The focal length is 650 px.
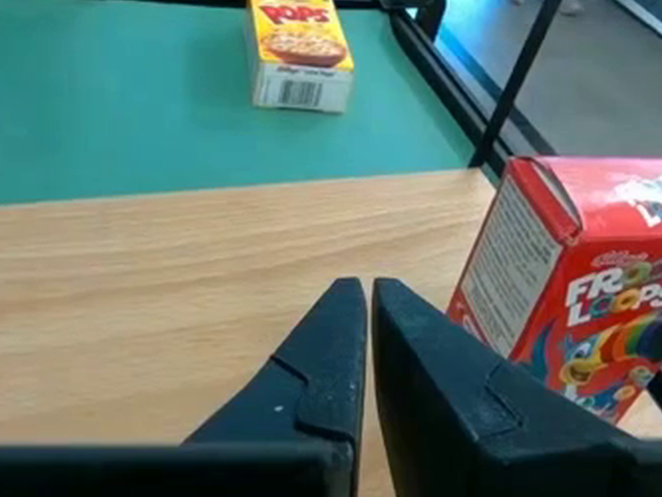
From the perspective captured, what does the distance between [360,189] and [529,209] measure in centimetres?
18.1

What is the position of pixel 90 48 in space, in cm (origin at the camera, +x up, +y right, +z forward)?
(15.3, -18.4, 48.2)

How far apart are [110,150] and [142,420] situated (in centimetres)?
21.6

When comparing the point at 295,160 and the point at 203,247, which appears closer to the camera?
the point at 203,247

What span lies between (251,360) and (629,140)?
88.44 inches

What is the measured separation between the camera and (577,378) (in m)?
0.240

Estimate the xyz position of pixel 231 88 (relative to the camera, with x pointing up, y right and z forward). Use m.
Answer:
(0.123, -0.076, 0.488)

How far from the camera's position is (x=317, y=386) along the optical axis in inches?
2.75

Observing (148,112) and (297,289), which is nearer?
(297,289)

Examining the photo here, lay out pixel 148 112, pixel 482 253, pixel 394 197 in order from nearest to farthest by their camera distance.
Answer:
1. pixel 482 253
2. pixel 394 197
3. pixel 148 112

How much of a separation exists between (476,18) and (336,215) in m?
2.552

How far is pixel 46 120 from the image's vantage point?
41.8 centimetres

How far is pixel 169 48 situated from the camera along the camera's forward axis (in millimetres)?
506

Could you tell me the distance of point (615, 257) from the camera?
0.195 m

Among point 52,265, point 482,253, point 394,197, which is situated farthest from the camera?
point 394,197

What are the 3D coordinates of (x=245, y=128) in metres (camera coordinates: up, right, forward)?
(0.087, -0.061, 0.460)

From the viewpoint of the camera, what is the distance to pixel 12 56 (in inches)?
17.88

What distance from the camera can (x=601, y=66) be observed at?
257.3 cm

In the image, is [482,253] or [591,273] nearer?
[591,273]

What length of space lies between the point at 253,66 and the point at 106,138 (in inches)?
4.97

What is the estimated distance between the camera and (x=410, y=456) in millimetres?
81

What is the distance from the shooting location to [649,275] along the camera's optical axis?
0.205m

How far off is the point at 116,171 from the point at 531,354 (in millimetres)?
282
